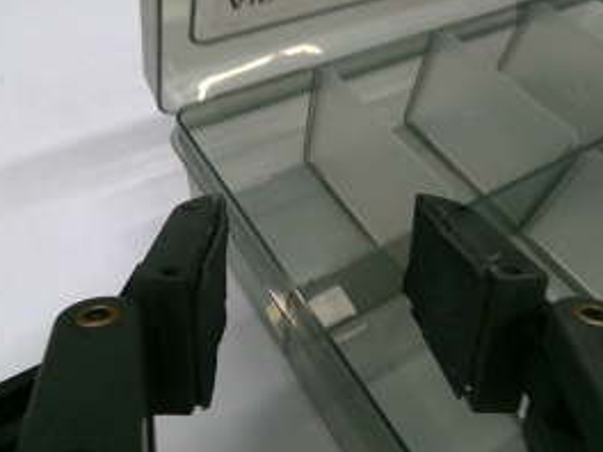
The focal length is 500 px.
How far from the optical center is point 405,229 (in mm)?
148

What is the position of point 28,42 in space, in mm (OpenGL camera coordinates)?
(-123, 83, -220)

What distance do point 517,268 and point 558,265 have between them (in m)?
0.10

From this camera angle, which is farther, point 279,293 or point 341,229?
point 341,229

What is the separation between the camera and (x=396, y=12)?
17.1cm

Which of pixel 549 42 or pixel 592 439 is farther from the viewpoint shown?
pixel 549 42

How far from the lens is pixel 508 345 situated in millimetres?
79

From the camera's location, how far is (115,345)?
0.212 ft

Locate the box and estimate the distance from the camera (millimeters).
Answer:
[535, 190], 148 millimeters

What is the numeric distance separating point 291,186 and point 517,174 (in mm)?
77

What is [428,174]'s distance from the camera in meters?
0.12

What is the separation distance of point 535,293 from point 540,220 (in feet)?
0.33

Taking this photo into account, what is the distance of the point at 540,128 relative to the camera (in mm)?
153

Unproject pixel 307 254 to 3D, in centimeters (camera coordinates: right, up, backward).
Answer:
(0.2, -0.9, -16.4)

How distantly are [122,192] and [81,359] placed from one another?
12.0 cm

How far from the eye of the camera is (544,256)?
0.555 feet

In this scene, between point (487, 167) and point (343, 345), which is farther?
point (487, 167)

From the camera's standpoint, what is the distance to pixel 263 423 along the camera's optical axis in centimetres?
13.1
